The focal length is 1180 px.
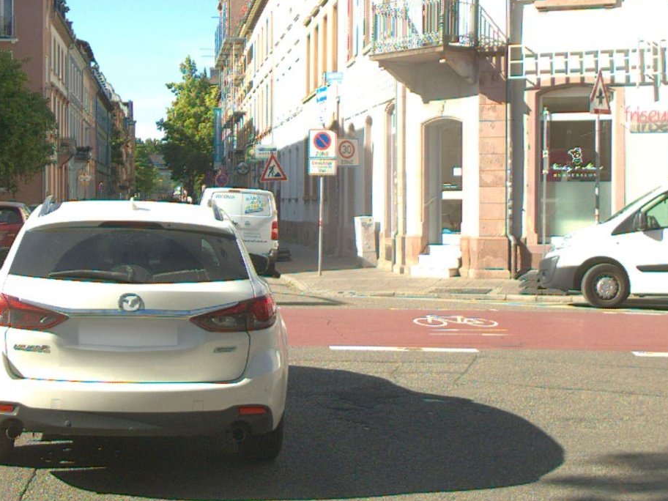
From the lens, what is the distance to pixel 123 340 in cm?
585

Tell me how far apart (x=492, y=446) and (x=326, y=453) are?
1.10m

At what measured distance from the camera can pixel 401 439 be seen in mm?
7642

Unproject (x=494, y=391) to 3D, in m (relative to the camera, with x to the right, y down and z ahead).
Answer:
(1.27, 1.06, 9.63)

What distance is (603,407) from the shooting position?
9029 mm

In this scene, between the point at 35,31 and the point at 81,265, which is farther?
the point at 35,31

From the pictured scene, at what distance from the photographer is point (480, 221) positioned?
23.3 metres

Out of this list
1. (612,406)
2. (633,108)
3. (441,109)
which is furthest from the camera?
(441,109)

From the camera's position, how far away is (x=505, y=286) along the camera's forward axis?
21396 mm

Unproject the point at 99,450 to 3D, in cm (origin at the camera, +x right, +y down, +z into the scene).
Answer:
(-126, 103, 633)

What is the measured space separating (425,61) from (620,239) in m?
7.83

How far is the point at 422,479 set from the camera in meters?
6.66

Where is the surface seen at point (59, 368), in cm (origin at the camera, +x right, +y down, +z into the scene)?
(-137, 56, 584)

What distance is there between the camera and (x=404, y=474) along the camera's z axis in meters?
6.79

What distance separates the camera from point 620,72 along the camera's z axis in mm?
22498

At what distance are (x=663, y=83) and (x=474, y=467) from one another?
1682 centimetres

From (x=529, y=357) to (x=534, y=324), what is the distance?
2.73 m

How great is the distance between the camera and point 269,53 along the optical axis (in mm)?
57059

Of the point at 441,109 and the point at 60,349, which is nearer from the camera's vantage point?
the point at 60,349

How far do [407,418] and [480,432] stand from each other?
0.58 meters

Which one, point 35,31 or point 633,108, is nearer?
point 633,108

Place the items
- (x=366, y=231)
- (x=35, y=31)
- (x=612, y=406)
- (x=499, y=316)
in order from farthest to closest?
(x=35, y=31)
(x=366, y=231)
(x=499, y=316)
(x=612, y=406)

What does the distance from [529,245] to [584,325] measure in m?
8.89
